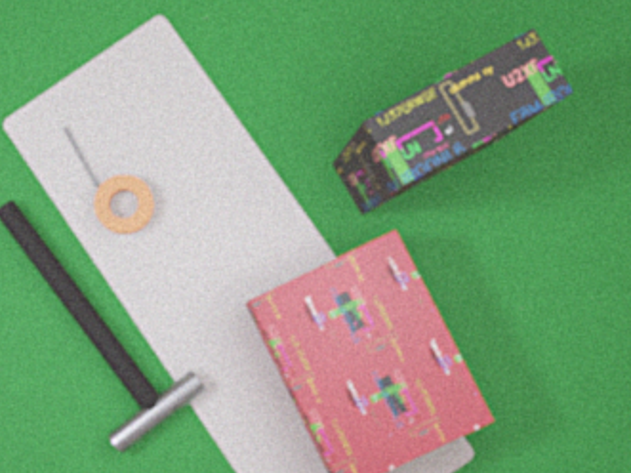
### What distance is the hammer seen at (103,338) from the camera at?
966 mm.

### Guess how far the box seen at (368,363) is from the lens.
923 mm.

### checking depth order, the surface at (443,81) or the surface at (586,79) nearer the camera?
The surface at (443,81).

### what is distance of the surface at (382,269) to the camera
934 mm.

